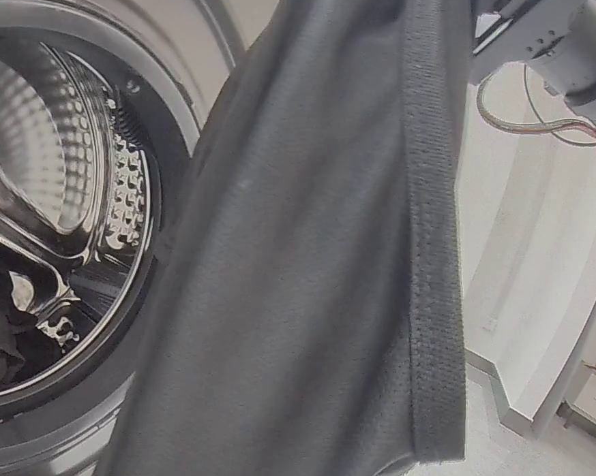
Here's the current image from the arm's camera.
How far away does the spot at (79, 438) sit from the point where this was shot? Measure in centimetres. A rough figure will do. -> 22 cm
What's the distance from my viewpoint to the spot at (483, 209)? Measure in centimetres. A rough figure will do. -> 223 cm
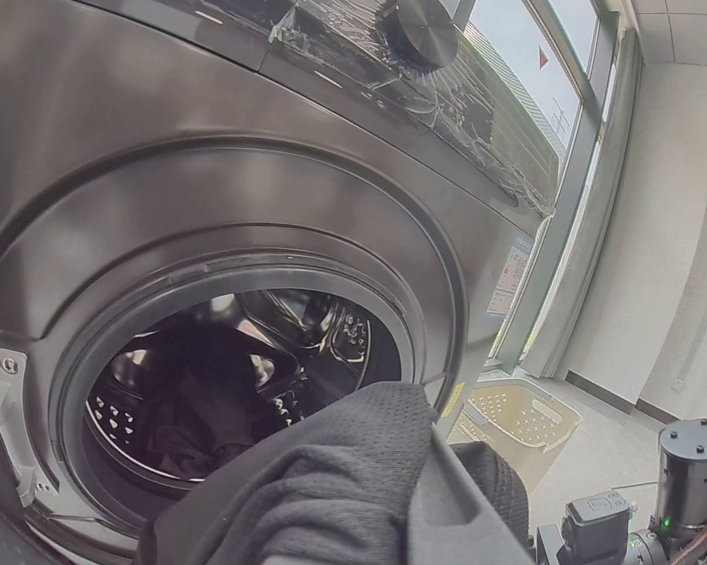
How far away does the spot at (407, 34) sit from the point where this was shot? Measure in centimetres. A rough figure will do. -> 14 cm
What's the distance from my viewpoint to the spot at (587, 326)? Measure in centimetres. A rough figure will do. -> 177 cm
